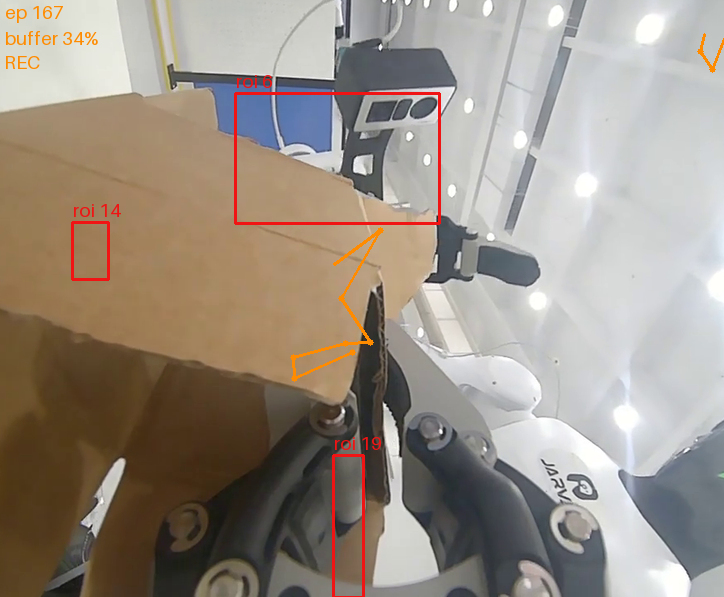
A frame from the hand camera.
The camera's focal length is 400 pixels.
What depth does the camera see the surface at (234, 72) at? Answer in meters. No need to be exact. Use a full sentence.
From the viewpoint of this photo, the surface at (234, 72) is 2.8m away.

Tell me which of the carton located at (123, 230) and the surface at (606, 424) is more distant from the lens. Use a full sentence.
Given the carton located at (123, 230) and the surface at (606, 424), the farther one from the lens is the surface at (606, 424).

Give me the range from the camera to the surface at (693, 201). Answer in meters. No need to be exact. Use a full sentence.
By my estimate, the surface at (693, 201) is 3.9m from the camera.

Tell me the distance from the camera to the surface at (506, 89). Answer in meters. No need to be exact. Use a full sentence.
The camera is separated from the surface at (506, 89) by 5.9m.

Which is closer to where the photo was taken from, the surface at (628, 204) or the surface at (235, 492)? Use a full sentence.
In the depth comparison of the surface at (628, 204) and the surface at (235, 492), the closer one is the surface at (235, 492).

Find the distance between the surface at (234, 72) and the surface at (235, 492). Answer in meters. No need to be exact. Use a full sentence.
The surface at (234, 72) and the surface at (235, 492) are 3.2m apart.

